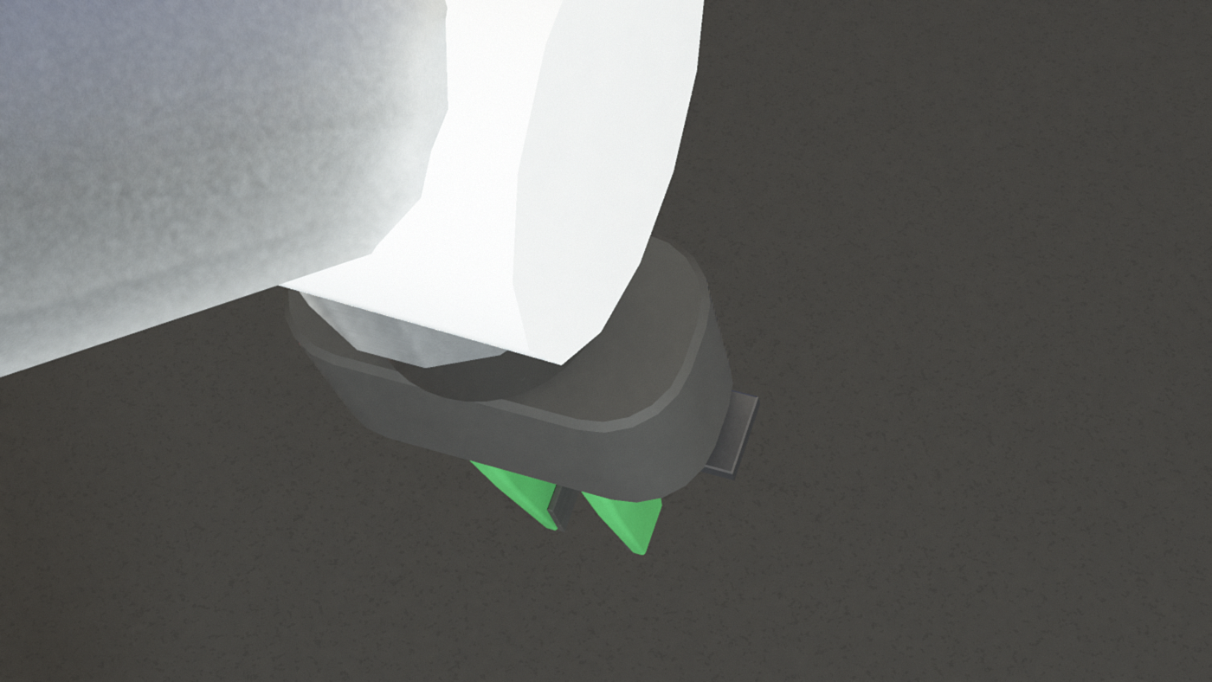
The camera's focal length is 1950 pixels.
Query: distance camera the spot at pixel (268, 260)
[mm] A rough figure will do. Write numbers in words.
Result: Three hundred five millimetres.
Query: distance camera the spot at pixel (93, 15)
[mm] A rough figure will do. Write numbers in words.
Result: Two hundred thirty-eight millimetres.
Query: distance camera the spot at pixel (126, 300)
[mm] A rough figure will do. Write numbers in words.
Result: Two hundred sixty-five millimetres.
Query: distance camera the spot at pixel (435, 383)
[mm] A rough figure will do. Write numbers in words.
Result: Four hundred seventy-eight millimetres.
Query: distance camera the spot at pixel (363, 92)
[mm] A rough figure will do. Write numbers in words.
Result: Three hundred eight millimetres.
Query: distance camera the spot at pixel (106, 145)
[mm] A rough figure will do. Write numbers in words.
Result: Two hundred thirty-nine millimetres.
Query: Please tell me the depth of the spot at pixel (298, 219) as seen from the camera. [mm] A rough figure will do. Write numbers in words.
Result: Three hundred one millimetres.
